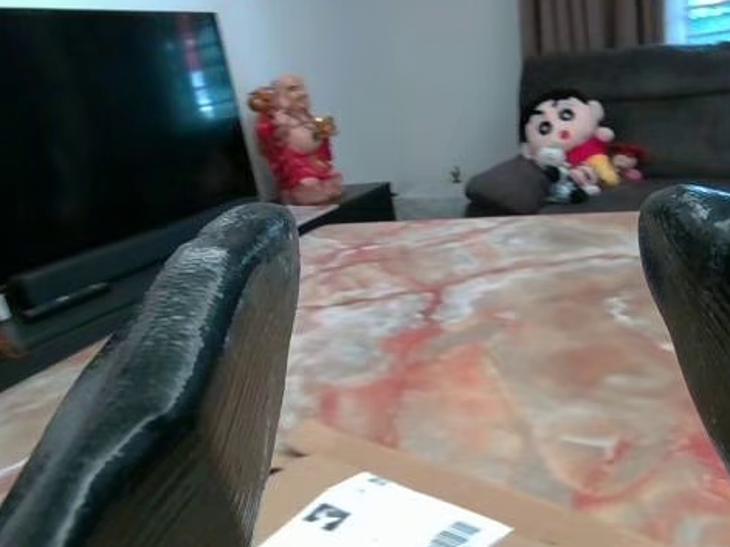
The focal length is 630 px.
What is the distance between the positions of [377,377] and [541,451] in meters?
0.17

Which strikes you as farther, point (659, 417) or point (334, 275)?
point (334, 275)

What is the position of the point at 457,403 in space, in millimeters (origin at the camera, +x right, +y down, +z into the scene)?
(67, 95, 451)

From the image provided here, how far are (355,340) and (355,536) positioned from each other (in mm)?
283

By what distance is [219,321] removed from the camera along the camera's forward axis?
6.5cm

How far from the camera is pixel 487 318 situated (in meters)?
0.59

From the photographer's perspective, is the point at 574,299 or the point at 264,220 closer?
the point at 264,220

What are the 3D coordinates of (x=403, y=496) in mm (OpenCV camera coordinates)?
(21, 124, 346)

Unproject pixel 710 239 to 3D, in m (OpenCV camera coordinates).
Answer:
(0.043, -0.004, 0.074)

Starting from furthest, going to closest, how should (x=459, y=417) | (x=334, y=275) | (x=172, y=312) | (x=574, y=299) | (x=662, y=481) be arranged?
(x=334, y=275) > (x=574, y=299) > (x=459, y=417) > (x=662, y=481) > (x=172, y=312)

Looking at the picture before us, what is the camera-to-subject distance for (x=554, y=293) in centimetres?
61.3

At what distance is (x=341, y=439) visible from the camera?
426 mm

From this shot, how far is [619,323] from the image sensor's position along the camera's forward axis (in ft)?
1.71

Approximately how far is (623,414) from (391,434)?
0.15 m

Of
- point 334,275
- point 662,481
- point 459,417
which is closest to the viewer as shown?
point 662,481

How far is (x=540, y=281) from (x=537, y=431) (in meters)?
0.28

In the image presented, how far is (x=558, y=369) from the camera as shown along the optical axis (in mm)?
468

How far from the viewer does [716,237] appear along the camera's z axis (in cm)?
7.4

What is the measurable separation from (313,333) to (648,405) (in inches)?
13.05

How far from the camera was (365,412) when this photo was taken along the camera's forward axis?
1.525ft

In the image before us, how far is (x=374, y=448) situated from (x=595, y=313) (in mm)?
258

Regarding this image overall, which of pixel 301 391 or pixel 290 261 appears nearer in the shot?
pixel 290 261

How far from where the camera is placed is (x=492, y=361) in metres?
0.50
